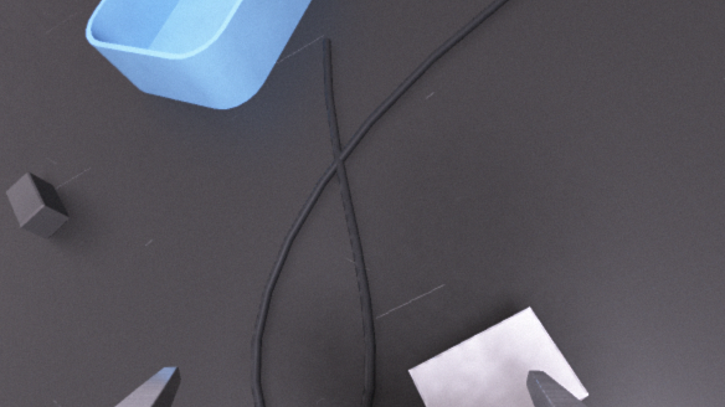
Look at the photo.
> Tell me which is closer to the gripper: the block at (490,384) or the block at (37,206).
Closest is the block at (490,384).
> The bin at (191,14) — how much sideways and how much up or down to line up? A rough figure will do.
Roughly 146 mm left and 80 mm up.
> tcp to the bin along the approach axis, how far
A rough figure will do.
That'd be 376 mm.
> What's the sideways correction so the jaws line up with point (93,392)? A rough figure will do.
That's 168 mm left.
> What is the lateral distance, with direction, from the gripper tips to point (646,268)? A rough figure will do.
My estimate is 140 mm right.
